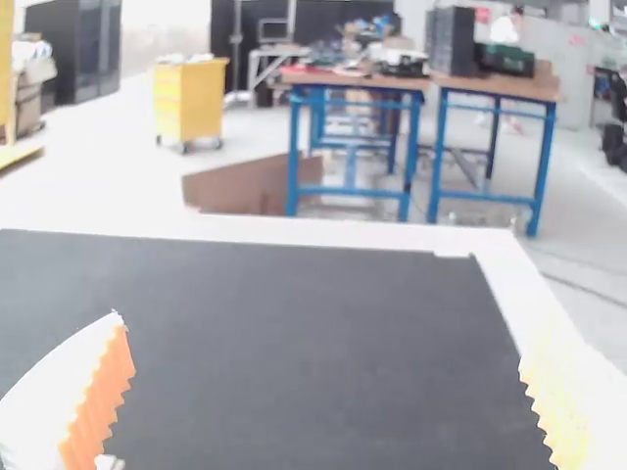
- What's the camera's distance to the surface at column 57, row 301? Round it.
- Estimated at 74cm.
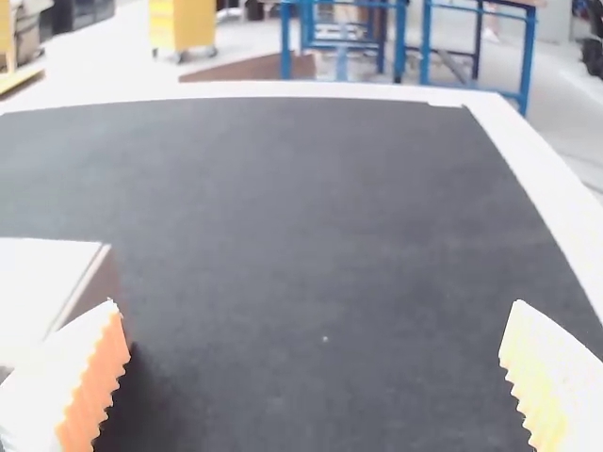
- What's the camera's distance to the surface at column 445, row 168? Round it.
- Estimated at 67cm.
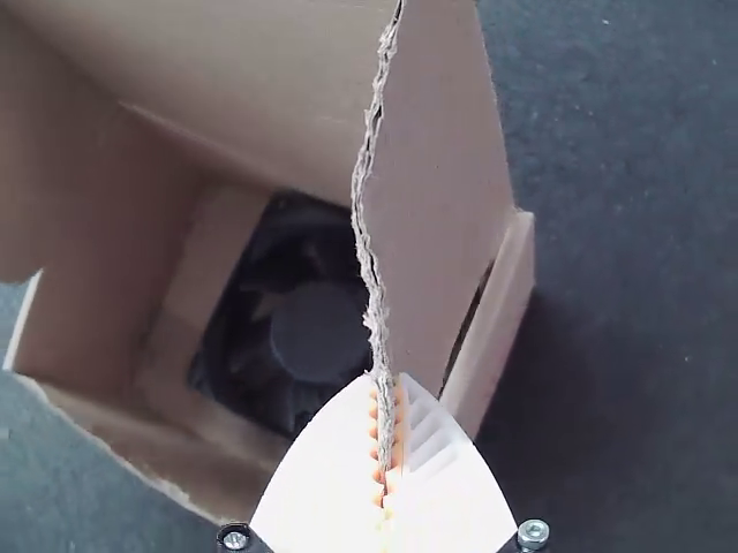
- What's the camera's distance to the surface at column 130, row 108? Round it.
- Estimated at 23cm.
